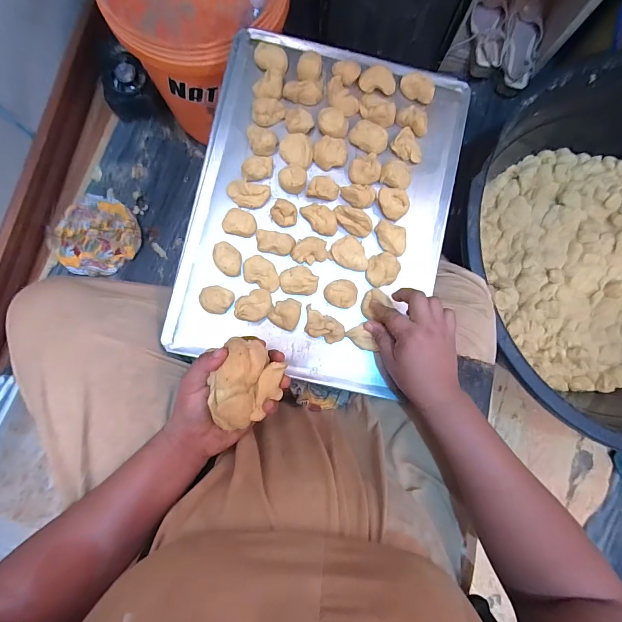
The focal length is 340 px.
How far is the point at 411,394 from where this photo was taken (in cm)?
38.3

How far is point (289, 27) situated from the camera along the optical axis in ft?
2.441

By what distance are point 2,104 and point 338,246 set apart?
2.189 feet

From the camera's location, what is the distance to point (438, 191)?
465mm

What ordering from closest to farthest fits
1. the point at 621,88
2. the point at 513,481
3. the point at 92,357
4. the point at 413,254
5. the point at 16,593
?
the point at 16,593 → the point at 513,481 → the point at 92,357 → the point at 413,254 → the point at 621,88

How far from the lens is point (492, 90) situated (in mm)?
854

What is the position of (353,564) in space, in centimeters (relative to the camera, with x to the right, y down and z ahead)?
(3.0, 17.6, 23.6)

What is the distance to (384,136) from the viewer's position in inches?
17.34

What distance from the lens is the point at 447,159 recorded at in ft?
1.539

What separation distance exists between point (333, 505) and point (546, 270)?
0.766m

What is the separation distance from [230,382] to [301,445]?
0.125 m

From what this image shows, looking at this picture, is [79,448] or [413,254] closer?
[79,448]

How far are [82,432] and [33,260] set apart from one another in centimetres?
60.5

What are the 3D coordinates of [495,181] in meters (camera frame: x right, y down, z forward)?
(0.434, -0.304, 0.798)

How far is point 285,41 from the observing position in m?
0.474

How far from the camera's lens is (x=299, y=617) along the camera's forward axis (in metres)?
0.198

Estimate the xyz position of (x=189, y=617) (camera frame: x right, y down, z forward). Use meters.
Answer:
(-0.070, 0.176, 0.195)

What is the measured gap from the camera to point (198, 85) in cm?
59.7

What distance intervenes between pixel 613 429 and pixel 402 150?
55.7 cm

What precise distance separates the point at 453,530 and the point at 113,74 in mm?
1019

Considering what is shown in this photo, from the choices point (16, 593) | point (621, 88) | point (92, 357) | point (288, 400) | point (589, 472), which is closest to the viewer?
point (16, 593)

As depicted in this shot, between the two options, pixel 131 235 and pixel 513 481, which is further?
pixel 131 235
